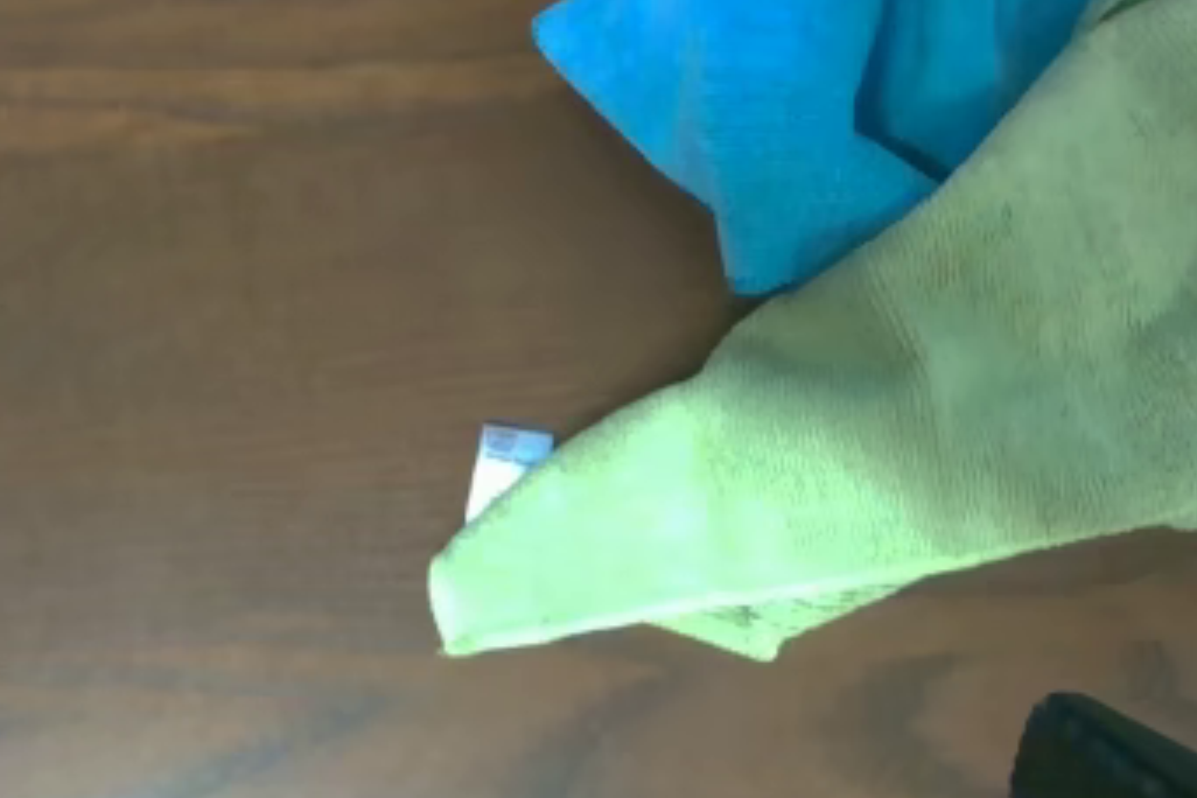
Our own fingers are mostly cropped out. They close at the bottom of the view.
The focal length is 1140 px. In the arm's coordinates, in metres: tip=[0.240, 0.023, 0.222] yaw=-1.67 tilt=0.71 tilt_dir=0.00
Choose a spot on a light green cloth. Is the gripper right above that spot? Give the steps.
Light green cloth: at (1128, 344)
Where the gripper would land: (521, 719)
Error right in the picture ≈ 0.157 m
Error up in the picture ≈ 0.092 m
Picture right, in the arm's axes = (cos(yaw), sin(yaw)) = (cos(-1.67), sin(-1.67)) = (-0.099, -0.995)
Picture up, in the arm's axes = (-sin(yaw), cos(yaw)) = (0.995, -0.099)
Move = error right · picture right + error up · picture up = 0.157 · (-0.099, -0.995) + 0.092 · (0.995, -0.099) = (0.076, -0.165) m
Target = tip + move = (0.240, 0.023) + (0.076, -0.165) = (0.316, -0.142) m
Length of the move = √(0.076² + (-0.165)²) = 0.182 m
Lined up (within 0.02 m)? 0.182 ≥ 0.02, so no
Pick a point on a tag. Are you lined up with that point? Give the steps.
Tag: at (512, 446)
Where the gripper would land: (521, 719)
Error right in the picture ≈ -0.001 m
Error up in the picture ≈ 0.077 m
Picture right, in the arm's axes = (cos(yaw), sin(yaw)) = (cos(-1.67), sin(-1.67)) = (-0.099, -0.995)
Picture up, in the arm's axes = (-sin(yaw), cos(yaw)) = (0.995, -0.099)
Move = error right · picture right + error up · picture up = -0.001 · (-0.099, -0.995) + 0.077 · (0.995, -0.099) = (0.077, -0.007) m
Target = tip + move = (0.240, 0.023) + (0.077, -0.007) = (0.317, 0.016) m
Length of the move = √(0.077² + (-0.007)²) = 0.077 m
Lined up (within 0.02 m)? 0.077 ≥ 0.02, so no
